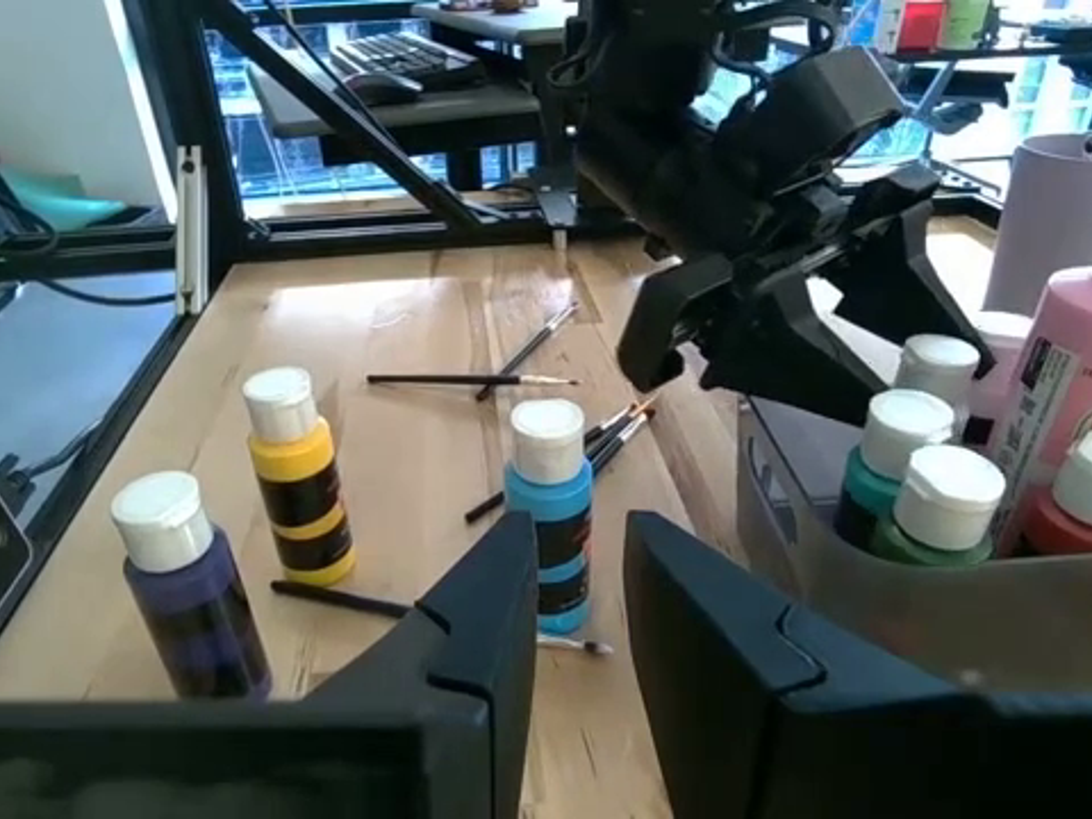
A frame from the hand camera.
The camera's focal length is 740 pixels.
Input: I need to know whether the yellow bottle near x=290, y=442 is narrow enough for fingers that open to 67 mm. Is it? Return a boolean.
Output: True
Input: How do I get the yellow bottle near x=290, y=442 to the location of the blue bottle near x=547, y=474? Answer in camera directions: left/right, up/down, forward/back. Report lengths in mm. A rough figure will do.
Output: Right 103 mm, down 10 mm, back 31 mm
